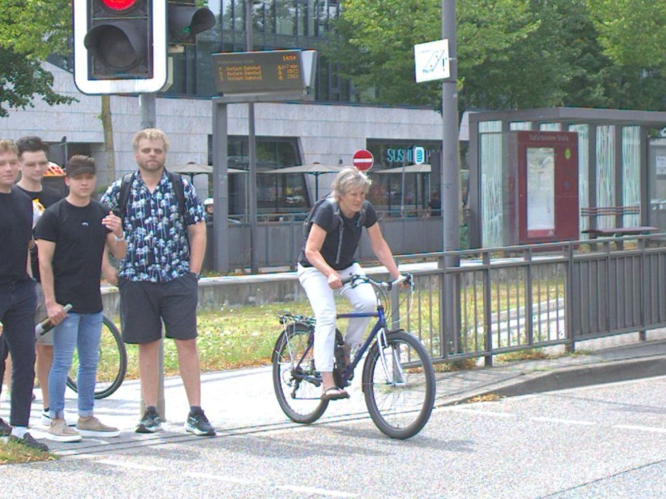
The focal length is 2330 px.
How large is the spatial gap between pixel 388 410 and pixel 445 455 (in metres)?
1.22

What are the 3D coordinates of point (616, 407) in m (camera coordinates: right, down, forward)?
(2.06, 1.14, 16.99)

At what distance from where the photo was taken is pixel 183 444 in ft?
46.1

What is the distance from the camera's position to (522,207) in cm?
4467

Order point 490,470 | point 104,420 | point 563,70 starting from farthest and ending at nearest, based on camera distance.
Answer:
1. point 563,70
2. point 104,420
3. point 490,470

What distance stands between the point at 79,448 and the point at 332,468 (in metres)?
1.57

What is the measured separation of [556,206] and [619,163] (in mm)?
3245

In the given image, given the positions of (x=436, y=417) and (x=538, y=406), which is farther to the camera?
(x=538, y=406)

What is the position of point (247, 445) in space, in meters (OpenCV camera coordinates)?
(-0.52, 1.17, 14.07)

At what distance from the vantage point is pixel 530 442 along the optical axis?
14595 millimetres

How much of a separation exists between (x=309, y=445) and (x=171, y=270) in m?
1.44

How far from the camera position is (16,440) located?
1311 cm

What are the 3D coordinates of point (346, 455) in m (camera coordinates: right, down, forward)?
(0.08, 1.20, 13.60)

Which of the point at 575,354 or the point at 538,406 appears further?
the point at 575,354

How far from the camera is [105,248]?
14.0 meters

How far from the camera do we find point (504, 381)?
17.9 m

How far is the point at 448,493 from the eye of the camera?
12016mm

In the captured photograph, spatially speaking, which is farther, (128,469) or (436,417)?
(436,417)

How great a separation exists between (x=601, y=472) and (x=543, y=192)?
31.7m

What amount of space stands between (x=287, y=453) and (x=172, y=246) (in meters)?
1.66

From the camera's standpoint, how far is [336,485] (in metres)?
12.2

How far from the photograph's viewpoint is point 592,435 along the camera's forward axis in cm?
1508

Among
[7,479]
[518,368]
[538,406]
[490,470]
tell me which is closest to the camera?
[7,479]
